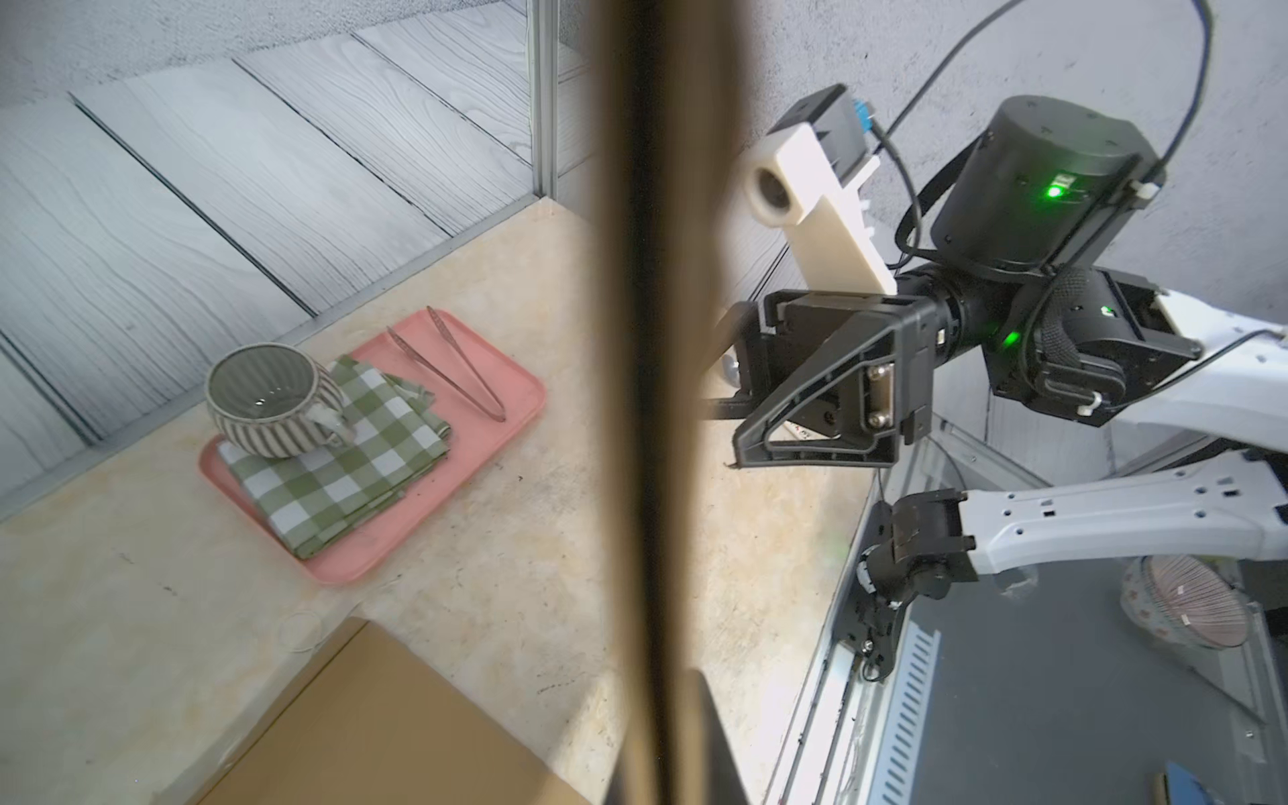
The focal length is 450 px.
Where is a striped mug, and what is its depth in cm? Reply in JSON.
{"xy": [275, 400], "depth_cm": 45.0}
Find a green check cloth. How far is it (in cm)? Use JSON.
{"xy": [315, 493], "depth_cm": 44.6}
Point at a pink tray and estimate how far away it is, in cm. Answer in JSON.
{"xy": [480, 437], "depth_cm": 53.2}
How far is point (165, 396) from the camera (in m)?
0.490
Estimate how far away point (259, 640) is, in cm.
39.0
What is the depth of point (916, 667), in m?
0.508
